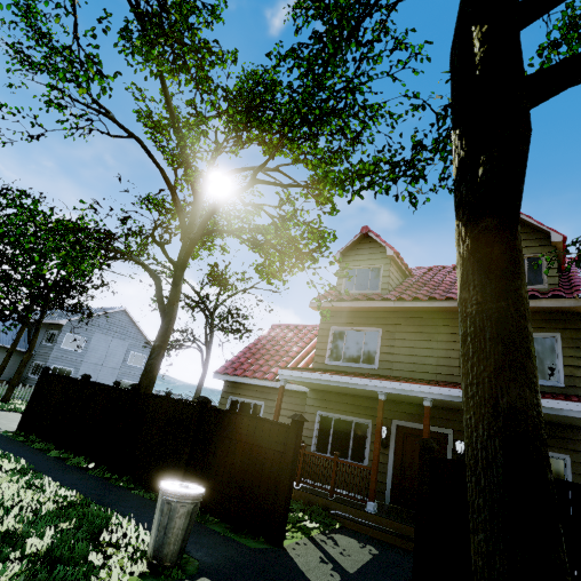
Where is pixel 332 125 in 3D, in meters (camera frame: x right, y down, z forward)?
(1.25, -4.92, 10.61)

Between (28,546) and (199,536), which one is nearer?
(28,546)

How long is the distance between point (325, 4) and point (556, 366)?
10.7m

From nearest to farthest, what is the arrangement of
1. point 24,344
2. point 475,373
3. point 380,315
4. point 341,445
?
point 475,373 < point 341,445 < point 380,315 < point 24,344

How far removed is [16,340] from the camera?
2610cm

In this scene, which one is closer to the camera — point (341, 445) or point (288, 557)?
point (288, 557)

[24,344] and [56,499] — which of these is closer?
[56,499]

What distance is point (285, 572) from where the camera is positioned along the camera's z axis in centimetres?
585

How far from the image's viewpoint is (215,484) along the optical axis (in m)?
8.06

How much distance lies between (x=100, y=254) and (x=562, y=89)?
14.9m

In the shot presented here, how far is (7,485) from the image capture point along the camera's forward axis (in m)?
6.95

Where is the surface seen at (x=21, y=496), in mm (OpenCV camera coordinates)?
(-4812, 3677, 6892)

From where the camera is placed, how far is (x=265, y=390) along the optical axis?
50.4 ft

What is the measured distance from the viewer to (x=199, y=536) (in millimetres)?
6637

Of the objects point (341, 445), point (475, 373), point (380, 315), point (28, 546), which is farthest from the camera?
point (380, 315)

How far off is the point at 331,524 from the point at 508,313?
7.92m

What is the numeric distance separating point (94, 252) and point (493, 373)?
1525cm

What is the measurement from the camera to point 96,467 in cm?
1040

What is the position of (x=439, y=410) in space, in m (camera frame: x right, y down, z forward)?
(4.34, 3.44, 10.67)

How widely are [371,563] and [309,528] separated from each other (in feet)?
5.10

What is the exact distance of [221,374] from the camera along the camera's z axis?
16405mm

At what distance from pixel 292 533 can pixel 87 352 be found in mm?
35429

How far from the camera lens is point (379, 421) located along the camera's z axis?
9.68 metres
